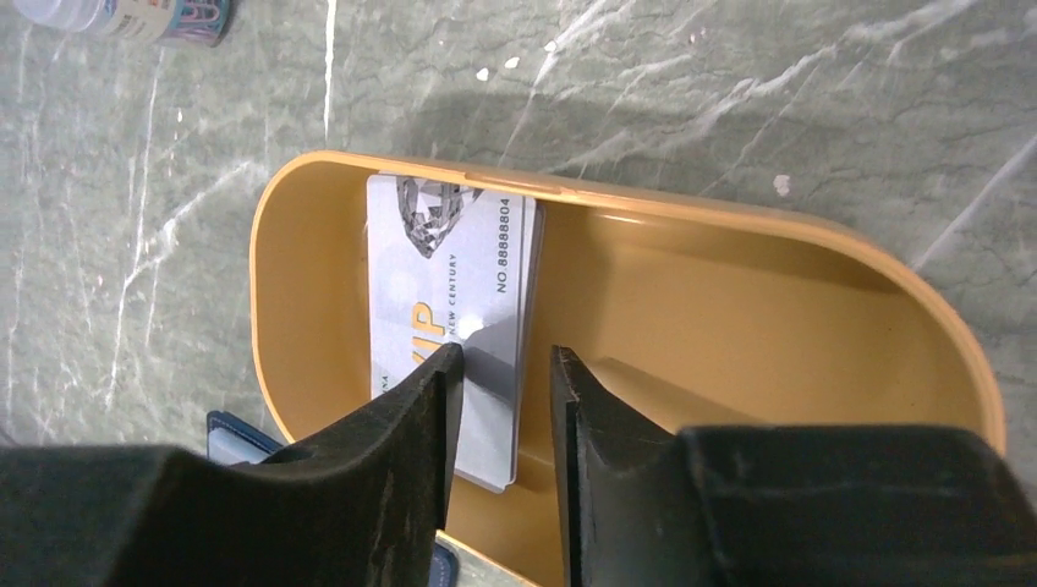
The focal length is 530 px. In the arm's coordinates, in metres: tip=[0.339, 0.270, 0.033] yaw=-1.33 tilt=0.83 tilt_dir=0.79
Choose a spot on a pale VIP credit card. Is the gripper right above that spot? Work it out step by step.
Pale VIP credit card: pixel (451, 232)
Going straight down, the gripper lands at: (507, 357)
Gap right in the picture ≈ -0.010 m
Gap up in the picture ≈ 0.035 m
Picture right, in the arm's axes = (cos(yaw), sin(yaw)) = (cos(-1.33), sin(-1.33)) = (0.238, -0.971)
Picture up, in the arm's axes = (-sin(yaw), cos(yaw)) = (0.971, 0.238)
Move = gap right × picture right + gap up × picture up = -0.010 × (0.238, -0.971) + 0.035 × (0.971, 0.238) = (0.032, 0.018) m
Target = tip + move = (0.339, 0.270) + (0.032, 0.018) = (0.371, 0.288) m
Distance to move = √(0.032² + 0.018²) = 0.037 m
Lined up (within 0.02 m)? 0.037 ≥ 0.02, so no
